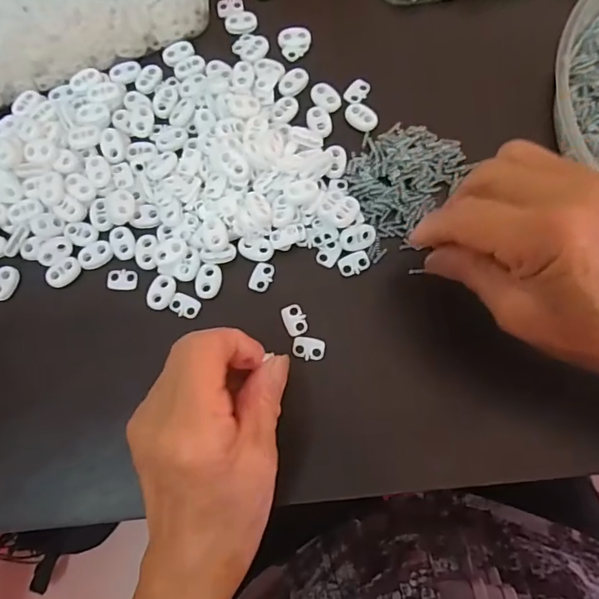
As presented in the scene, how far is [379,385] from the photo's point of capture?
14.14 inches

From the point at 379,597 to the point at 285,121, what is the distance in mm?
312

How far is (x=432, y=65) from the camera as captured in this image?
37.9 cm

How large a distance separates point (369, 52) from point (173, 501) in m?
0.343

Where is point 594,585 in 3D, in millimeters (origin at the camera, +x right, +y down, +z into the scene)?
(195, 191, 328)

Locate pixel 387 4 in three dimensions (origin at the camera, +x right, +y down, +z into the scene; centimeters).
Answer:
(6.3, -21.6, 36.4)

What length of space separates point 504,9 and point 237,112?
21.7 centimetres

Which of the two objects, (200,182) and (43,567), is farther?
(43,567)

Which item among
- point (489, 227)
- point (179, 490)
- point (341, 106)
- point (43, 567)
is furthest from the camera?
point (43, 567)

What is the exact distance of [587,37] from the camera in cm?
33.5

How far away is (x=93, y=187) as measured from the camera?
30.2 centimetres

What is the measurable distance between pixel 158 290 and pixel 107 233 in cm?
5.3

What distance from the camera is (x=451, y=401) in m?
0.361

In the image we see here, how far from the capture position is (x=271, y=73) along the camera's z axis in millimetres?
332

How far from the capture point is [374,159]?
317 mm

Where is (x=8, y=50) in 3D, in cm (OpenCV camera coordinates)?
(-19.5, -16.6, 31.0)

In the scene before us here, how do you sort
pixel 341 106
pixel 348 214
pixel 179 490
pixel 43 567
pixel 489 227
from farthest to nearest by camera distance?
pixel 43 567
pixel 341 106
pixel 348 214
pixel 489 227
pixel 179 490

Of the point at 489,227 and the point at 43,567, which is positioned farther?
the point at 43,567

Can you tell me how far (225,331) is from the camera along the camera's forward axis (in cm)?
21.7

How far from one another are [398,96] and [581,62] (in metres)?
0.119

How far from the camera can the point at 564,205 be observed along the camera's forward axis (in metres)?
0.196

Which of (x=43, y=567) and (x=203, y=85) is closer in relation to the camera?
(x=203, y=85)
